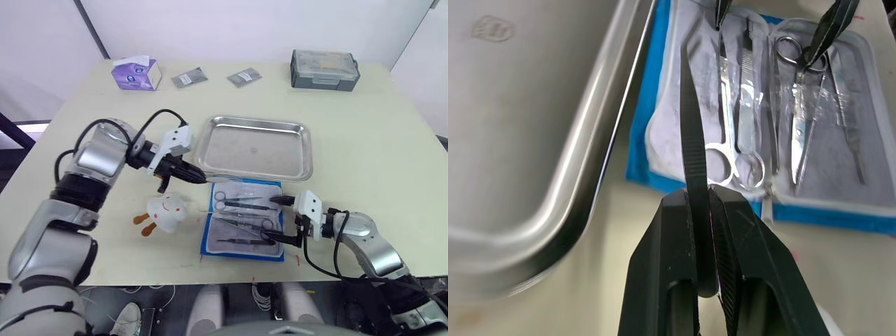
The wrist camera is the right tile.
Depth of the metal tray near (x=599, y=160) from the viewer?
approximately 16.0 cm
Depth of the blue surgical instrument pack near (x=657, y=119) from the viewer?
approximately 16.8 cm
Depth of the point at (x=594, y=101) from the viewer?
approximately 17.5 cm
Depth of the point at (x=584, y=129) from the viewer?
approximately 16.8 cm
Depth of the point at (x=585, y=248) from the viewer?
approximately 14.5 cm
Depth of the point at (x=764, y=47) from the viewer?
approximately 20.7 cm
